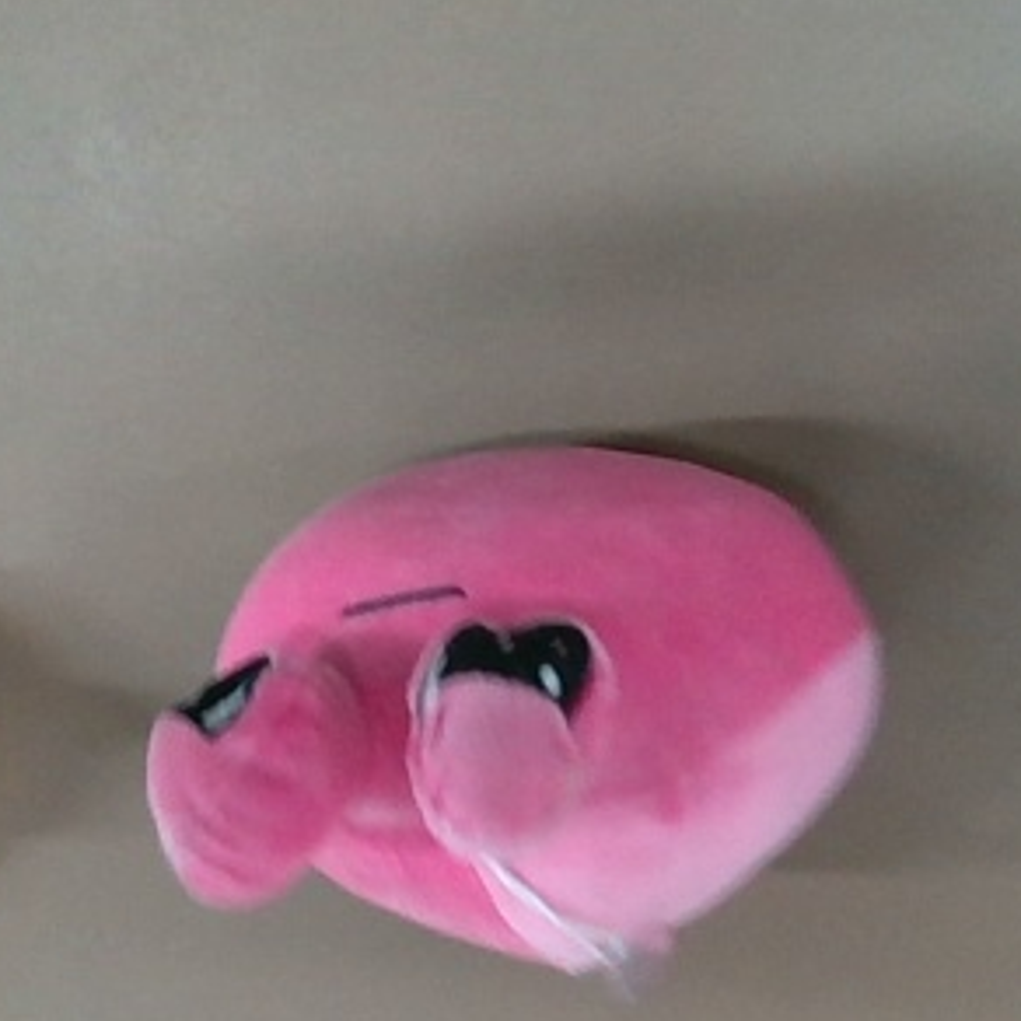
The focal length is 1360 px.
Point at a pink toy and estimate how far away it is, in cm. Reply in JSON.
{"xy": [547, 690], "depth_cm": 27.5}
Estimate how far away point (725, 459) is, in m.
0.42
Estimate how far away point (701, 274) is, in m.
0.40
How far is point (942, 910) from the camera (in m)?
0.45
